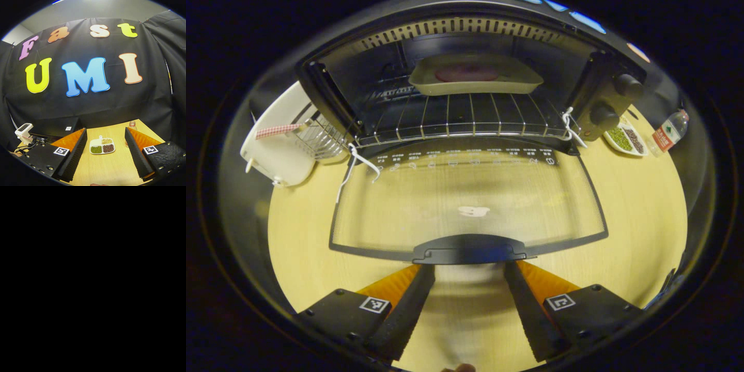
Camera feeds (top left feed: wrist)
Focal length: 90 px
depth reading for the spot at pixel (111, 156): 32.8 cm.
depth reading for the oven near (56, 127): 44.9 cm.
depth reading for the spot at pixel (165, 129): 54.4 cm.
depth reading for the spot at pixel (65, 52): 58.6 cm.
